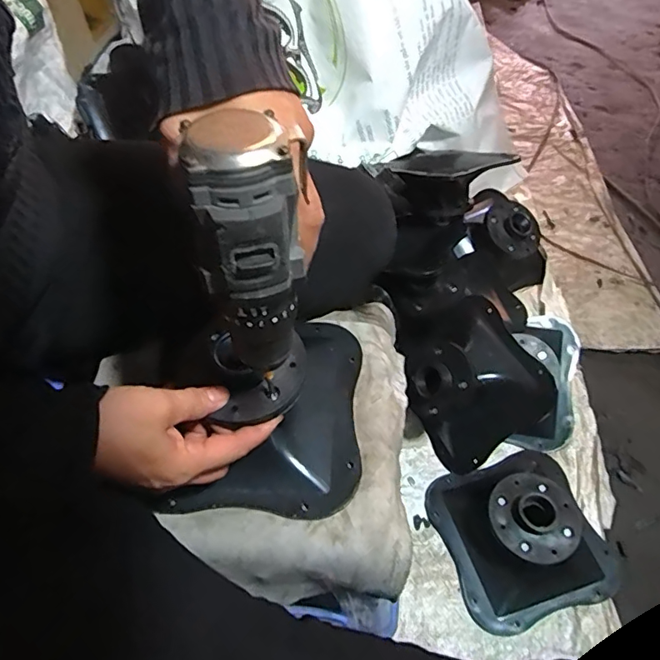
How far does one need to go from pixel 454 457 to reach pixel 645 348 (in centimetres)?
37.5

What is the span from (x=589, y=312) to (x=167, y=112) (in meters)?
0.767

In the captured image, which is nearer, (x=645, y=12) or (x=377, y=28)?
(x=377, y=28)

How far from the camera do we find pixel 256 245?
233 mm

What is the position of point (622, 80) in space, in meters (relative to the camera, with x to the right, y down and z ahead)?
(0.734, -0.625, 1.272)

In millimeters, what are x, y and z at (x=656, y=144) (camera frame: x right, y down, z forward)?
(722, -411, 1125)

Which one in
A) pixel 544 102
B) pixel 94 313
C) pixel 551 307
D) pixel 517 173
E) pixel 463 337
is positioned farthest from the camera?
pixel 544 102

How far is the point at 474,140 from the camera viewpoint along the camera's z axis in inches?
35.04

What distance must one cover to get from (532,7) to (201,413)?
5.850ft

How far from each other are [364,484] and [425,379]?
9.43 inches

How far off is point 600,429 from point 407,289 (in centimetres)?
33.1

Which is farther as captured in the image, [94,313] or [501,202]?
[501,202]

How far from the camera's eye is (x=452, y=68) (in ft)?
2.732

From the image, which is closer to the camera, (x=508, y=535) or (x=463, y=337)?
(x=508, y=535)

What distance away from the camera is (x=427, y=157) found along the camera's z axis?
85.9 centimetres

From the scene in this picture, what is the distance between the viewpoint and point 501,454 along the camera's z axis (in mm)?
683

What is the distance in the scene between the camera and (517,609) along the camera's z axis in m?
0.559

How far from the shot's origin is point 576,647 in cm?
55.4

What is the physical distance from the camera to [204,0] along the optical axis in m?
0.242

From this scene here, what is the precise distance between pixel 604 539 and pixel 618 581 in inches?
1.82

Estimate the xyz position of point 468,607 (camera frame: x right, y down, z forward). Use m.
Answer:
(0.157, 0.314, 0.575)

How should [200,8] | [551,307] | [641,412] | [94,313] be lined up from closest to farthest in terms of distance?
[200,8], [94,313], [641,412], [551,307]

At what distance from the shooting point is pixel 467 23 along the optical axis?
80.5 cm
